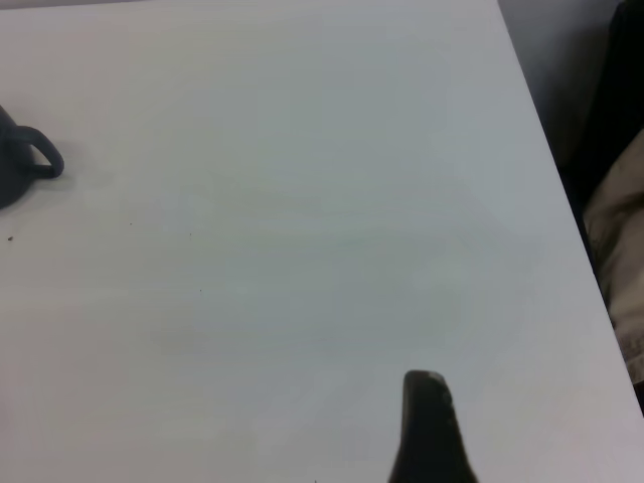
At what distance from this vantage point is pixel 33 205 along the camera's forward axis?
22.44 inches

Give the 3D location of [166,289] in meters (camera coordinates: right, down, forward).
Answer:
(-0.128, 0.036, 0.523)

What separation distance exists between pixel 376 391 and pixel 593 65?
665 mm

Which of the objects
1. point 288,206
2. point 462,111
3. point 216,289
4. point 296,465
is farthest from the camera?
point 462,111

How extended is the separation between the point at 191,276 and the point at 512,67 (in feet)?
1.323

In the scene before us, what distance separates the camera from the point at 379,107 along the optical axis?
62.9 centimetres

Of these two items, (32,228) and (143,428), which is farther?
(32,228)

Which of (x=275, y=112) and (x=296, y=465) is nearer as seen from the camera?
(x=296, y=465)

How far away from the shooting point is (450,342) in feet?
1.620

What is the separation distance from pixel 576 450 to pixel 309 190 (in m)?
0.307

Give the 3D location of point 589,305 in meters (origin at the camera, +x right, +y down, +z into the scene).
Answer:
(0.225, 0.048, 0.509)

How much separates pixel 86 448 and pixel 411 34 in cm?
52.6

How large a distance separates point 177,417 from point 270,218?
7.54 inches

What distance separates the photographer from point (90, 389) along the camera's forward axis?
477 millimetres

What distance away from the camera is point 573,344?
491mm

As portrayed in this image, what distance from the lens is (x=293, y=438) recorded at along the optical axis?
0.456m

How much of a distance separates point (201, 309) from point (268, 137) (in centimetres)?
19.5

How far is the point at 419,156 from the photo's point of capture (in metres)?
0.595

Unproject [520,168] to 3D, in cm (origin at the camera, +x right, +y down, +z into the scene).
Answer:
(19.4, -7.4, 58.5)

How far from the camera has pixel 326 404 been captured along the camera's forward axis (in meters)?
0.469

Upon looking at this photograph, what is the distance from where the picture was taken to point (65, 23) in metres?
0.698

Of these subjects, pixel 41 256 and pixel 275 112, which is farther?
pixel 275 112

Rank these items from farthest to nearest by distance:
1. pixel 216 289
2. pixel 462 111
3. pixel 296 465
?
pixel 462 111 > pixel 216 289 > pixel 296 465
